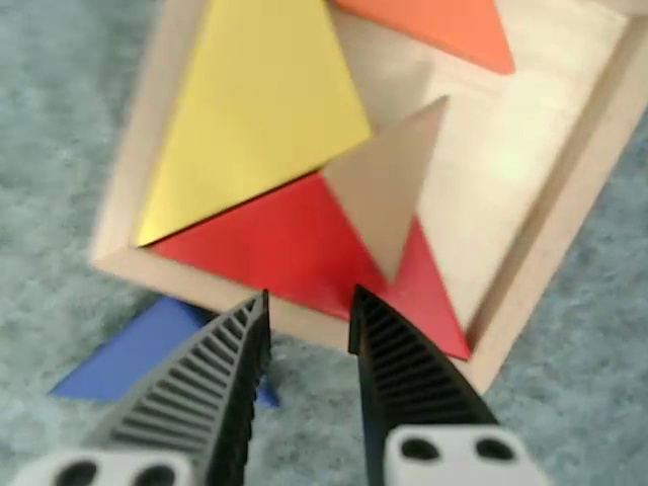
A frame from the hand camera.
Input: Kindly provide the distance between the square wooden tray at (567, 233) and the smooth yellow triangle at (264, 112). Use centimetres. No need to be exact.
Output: 8 cm
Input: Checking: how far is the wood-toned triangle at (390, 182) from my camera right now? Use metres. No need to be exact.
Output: 0.11 m
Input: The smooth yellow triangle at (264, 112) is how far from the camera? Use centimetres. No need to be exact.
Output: 11 cm
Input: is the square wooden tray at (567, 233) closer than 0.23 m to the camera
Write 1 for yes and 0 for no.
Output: 1
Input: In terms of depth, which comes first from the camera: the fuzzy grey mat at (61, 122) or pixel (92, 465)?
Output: pixel (92, 465)
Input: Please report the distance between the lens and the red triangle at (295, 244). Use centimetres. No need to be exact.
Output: 12 cm
